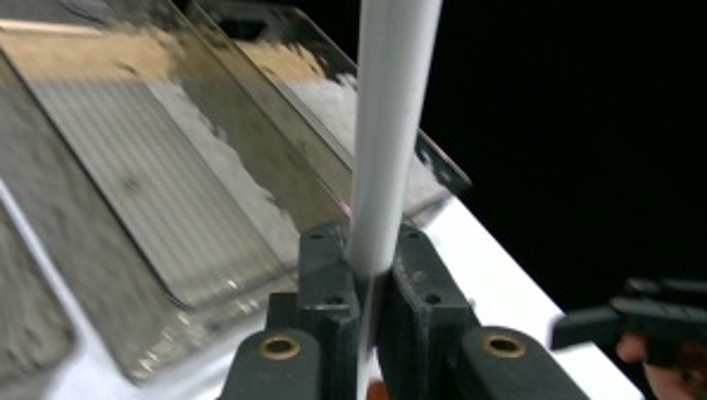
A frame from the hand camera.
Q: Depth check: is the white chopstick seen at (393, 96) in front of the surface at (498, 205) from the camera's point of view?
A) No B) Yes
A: B
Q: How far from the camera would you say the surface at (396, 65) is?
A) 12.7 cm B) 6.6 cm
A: B
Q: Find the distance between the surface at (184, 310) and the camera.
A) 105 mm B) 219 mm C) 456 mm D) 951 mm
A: B
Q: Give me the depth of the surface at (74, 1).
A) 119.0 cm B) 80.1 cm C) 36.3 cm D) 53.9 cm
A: C
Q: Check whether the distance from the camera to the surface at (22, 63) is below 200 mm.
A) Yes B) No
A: B
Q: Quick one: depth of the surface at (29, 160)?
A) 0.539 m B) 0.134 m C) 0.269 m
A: C
